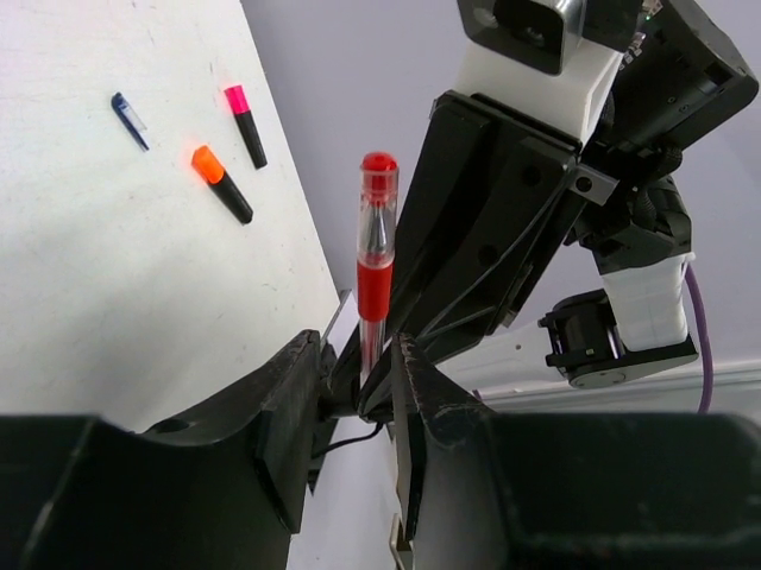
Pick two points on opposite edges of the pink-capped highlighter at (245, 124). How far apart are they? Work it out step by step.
True size ~ 10.6 cm
Opposite edges: (232, 86), (261, 168)
Apparent size = sqrt((261 - 232)**2 + (168 - 86)**2) = 87 px
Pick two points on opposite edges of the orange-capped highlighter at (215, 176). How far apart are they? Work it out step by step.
True size ~ 10.5 cm
Opposite edges: (196, 151), (249, 221)
Apparent size = sqrt((249 - 196)**2 + (221 - 151)**2) = 88 px
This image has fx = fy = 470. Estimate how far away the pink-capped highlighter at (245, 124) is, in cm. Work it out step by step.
Distance = focal length * true size / apparent size = 470 * 10.6 / 87 = 57.3 cm
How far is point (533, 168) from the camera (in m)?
0.17
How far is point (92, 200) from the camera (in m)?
0.36
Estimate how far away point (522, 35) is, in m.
0.16
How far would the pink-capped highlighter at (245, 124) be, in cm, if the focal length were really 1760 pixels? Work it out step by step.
Distance = focal length * true size / apparent size = 1760 * 10.6 / 87 = 214.4 cm
